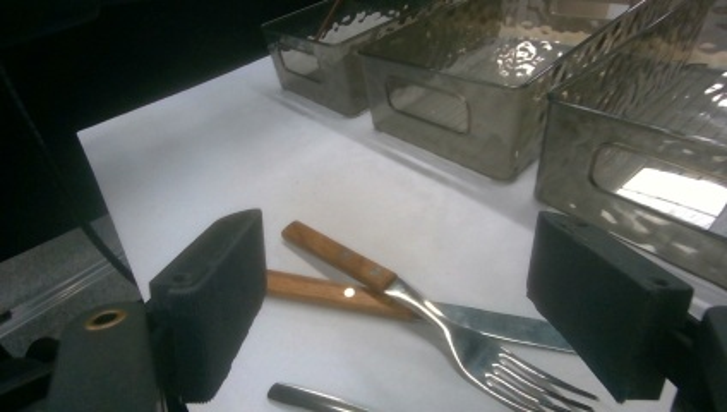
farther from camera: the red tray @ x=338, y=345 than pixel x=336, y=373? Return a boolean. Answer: I'd need a view that shows the red tray, and this one doesn't.
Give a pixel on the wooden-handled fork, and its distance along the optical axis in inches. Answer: x=343, y=258, 8.9 inches
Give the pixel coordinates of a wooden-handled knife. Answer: x=318, y=289
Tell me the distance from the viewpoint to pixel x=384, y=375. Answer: Estimated at 7.4 inches.
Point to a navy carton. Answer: I don't see the navy carton anywhere in the frame.
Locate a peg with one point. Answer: I don't see a peg.
